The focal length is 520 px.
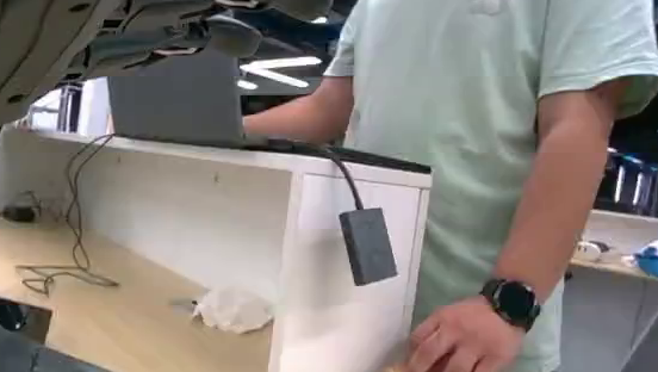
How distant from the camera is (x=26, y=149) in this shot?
4.734 feet

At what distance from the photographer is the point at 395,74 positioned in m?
0.746

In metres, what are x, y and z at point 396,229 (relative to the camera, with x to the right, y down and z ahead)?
(0.074, 0.048, 0.571)

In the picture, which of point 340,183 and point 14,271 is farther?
point 14,271

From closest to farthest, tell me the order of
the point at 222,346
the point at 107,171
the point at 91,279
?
the point at 222,346 < the point at 91,279 < the point at 107,171

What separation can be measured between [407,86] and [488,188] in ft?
0.601

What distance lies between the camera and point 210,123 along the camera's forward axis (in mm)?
534

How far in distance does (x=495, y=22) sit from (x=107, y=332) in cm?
61.3

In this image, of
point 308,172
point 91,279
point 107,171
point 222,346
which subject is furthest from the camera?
point 107,171

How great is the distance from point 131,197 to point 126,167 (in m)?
0.077

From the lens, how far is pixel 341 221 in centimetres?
46.9

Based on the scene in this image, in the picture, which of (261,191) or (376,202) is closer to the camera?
(376,202)

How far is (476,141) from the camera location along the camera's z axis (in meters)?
0.658

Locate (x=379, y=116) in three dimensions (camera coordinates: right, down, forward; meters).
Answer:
(0.073, -0.101, 0.756)

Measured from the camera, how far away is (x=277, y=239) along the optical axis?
0.784 metres

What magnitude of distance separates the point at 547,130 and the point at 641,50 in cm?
13.2

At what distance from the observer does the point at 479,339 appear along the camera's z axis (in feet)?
1.664

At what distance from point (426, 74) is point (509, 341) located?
36.3cm

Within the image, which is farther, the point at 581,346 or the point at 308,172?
the point at 581,346

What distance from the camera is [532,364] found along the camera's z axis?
65.3 centimetres

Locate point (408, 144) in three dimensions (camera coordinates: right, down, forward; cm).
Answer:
(10.8, -5.6, 71.0)

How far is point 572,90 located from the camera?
1.984 ft

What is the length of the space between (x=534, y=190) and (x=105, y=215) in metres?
1.036
